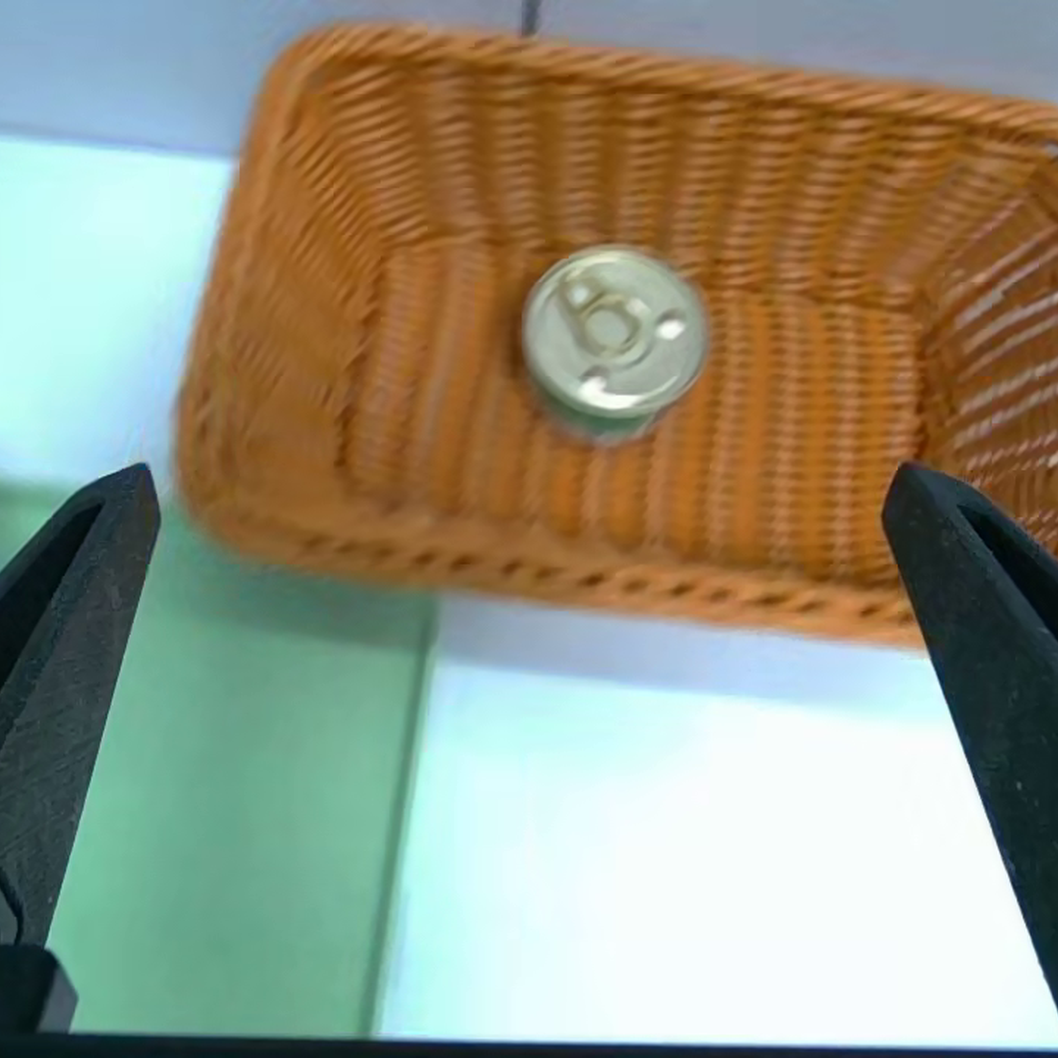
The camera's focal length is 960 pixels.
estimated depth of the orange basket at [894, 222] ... 35.7 centimeters
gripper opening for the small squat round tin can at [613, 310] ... 6.6 centimeters
